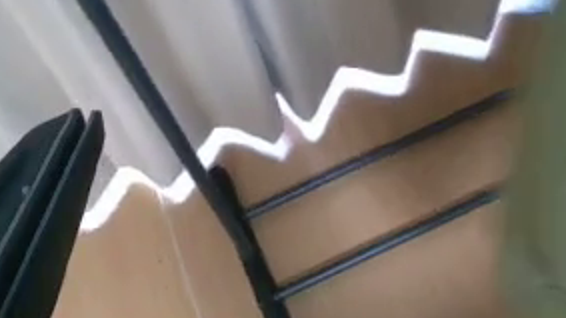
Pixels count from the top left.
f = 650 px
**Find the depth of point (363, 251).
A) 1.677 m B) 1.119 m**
B

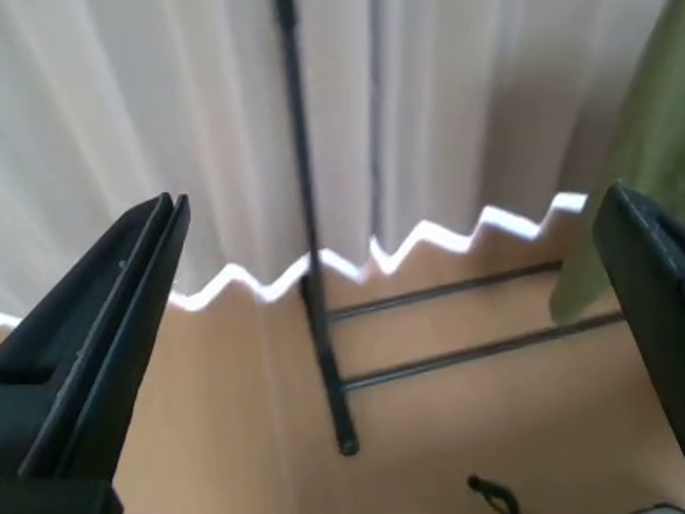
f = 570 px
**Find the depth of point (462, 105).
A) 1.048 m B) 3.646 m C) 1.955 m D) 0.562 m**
A

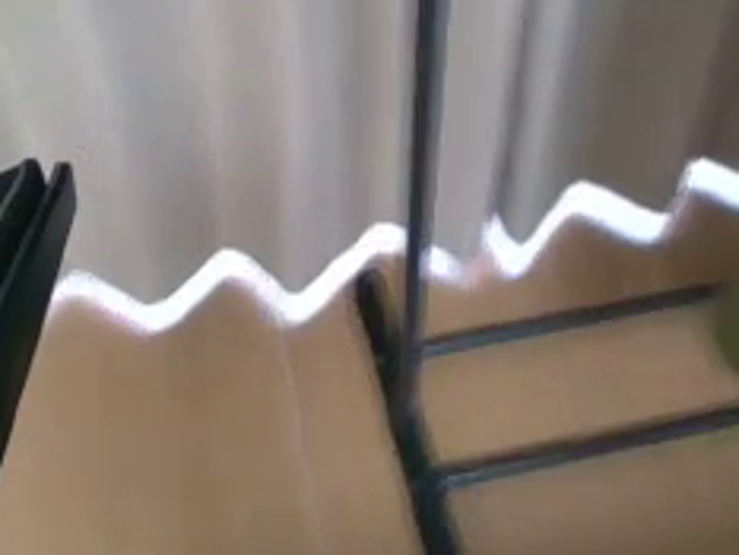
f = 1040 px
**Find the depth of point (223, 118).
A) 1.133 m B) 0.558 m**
A

